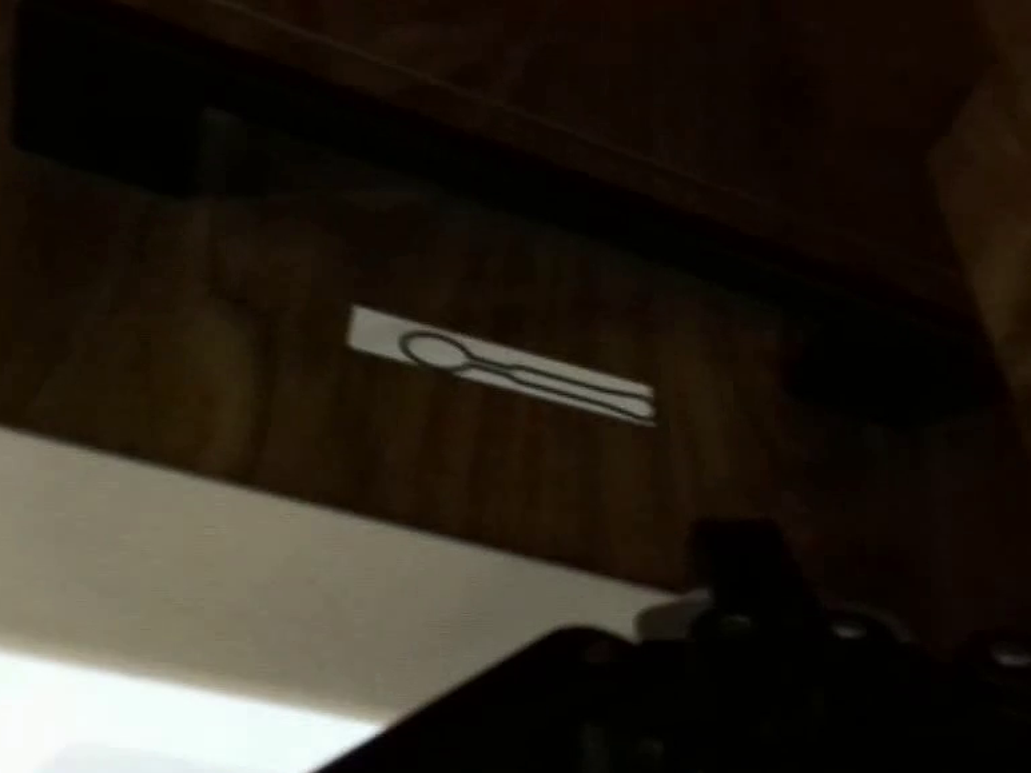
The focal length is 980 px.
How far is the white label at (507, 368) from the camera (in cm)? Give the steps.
True size ≈ 7.1 cm
Edges: (347, 325), (654, 409)
Size in the image = sqrt((654 - 347)^2 + (409 - 325)^2) = 318 px
Distance = focal length * true size / size in the image = 980 * 7.1 / 318 = 21.9 cm
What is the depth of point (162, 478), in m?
0.167
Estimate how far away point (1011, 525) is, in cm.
25.0
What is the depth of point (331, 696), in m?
0.154
